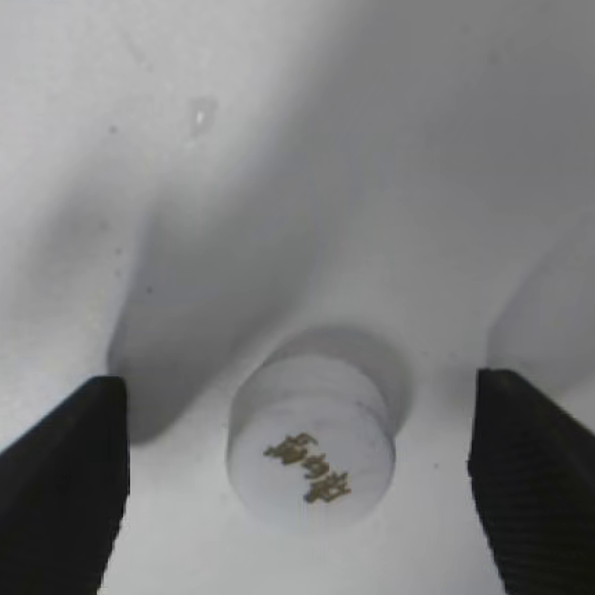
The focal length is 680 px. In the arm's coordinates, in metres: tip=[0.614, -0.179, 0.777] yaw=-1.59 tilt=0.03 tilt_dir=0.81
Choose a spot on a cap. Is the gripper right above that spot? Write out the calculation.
Cap: at (313, 444)
Going straight down, the gripper lands at: (303, 424)
Gap right in the picture: about 0.001 m
Gap up in the picture: about 0.006 m (measured parallel to the ground, though from here the point appears below the landing spot)
Picture right, in the arm's axes = (cos(yaw), sin(yaw)) = (cos(-1.59), sin(-1.59)) = (-0.019, -1.000)
Picture up, in the arm's axes = (-sin(yaw), cos(yaw)) = (1.000, -0.019)
Move = gap right * picture right + gap up * picture up = 0.001 * (-0.019, -1.000) + 0.006 * (1.000, -0.019) = (0.006, -0.001) m
Target = tip + move = (0.614, -0.179) + (0.006, -0.001) = (0.620, -0.180) m
Length of the move = sqrt(0.006^2 + (-0.001)^2) = 0.006 m
Lined up (within 0.02 m)? 0.006 < 0.02, so yes
